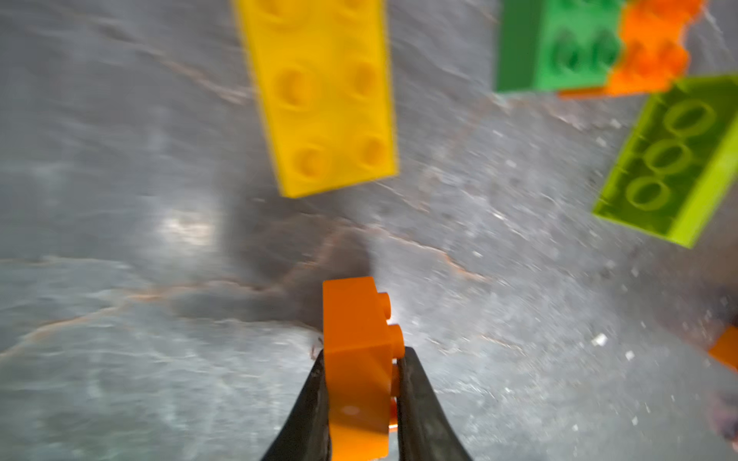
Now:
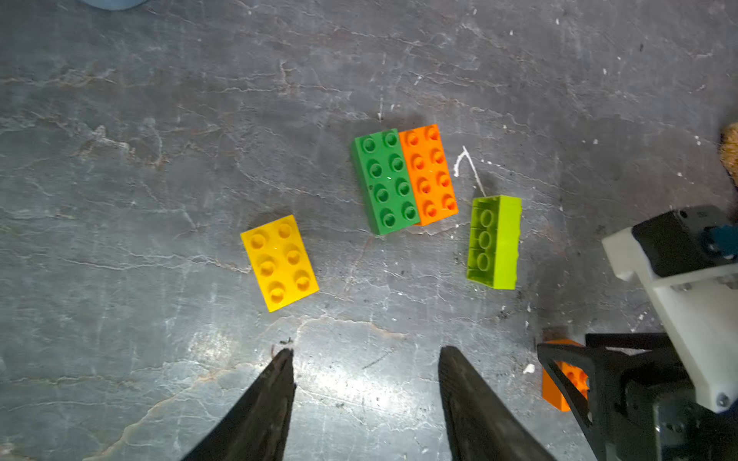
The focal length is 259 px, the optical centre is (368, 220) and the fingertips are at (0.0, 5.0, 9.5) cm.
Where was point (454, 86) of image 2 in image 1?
out of view
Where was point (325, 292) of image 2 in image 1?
[386, 186]
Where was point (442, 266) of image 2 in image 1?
[568, 187]
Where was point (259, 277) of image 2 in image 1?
[274, 114]
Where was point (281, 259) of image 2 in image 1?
[334, 78]
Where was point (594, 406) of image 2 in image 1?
out of view
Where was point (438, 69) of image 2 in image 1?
out of view
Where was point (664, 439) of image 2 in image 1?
out of view
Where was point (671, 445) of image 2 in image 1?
out of view
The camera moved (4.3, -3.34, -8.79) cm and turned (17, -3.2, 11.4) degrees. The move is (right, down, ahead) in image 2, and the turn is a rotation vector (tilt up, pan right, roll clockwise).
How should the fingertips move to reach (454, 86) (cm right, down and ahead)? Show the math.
In image 1: out of view, so can't triangulate
Estimated depth ≈ 21.3 cm
Right of the camera ≈ 7.1 cm
Down from the camera ≈ -10.3 cm
Offset = (right, down, depth) - fingertips = (7.1, -10.3, 21.3) - (0.0, 5.0, 9.5) = (7.1, -15.3, 11.8) cm
Between the fingers? no
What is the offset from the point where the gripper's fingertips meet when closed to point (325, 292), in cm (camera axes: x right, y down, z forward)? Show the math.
In image 1: (386, 186)
Lens distortion: small
Corrected for the turn = (386, 186) rotated by (-17, 3.2, -11.4) degrees = (401, 259)
Disparity in x = 401 - 325 = 76 px
Pixels from centre = 401 - 368 = 33 px
Depth = (focal length * move right - pixels from centre * move ahead) / disparity = (259 * 4.3 - 33 * (-8.79)) / 76 = (1113.7 - (-290.07)) / 76 = 1403.77 / 76 = 18.5 cm
Right of the camera ≈ -3.1 cm
Down from the camera ≈ 4.9 cm
Offset = (right, down, depth) - fingertips = (-3.1, 4.9, 18.5) - (0.0, 5.0, 9.5) = (-3.1, -0.1, 9.0) cm
Between the fingers? no
